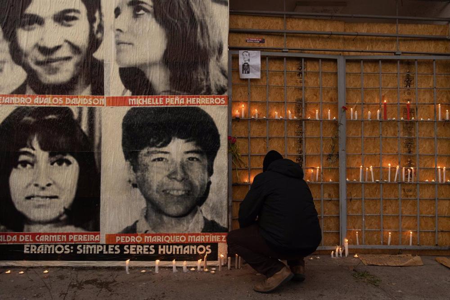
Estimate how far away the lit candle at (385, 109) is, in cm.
497.3
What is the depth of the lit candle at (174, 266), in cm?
423.6
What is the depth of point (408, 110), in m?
4.988
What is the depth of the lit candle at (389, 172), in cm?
492.2
